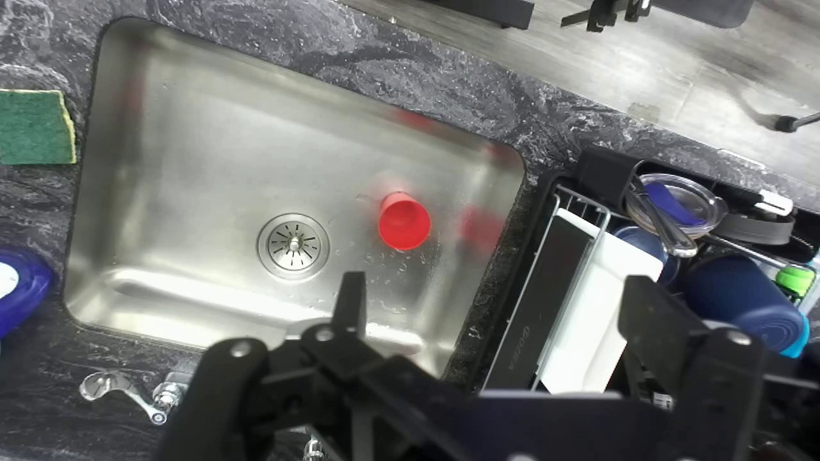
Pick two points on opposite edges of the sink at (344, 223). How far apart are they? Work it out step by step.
Real size ≈ 53.6 cm
Edges: (81, 164), (490, 257)
Size in the image = √((490 - 81)² + (257 - 164)²) = 419 px
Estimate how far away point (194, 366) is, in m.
0.68
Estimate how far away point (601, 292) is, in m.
0.47
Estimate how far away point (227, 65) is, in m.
0.64
